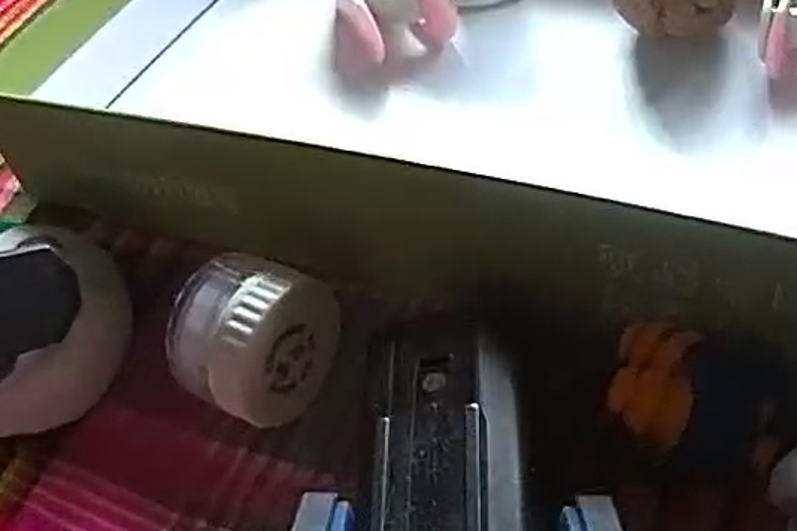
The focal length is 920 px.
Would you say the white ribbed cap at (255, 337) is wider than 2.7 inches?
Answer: No.
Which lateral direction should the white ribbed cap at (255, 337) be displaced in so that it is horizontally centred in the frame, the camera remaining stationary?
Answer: Right.
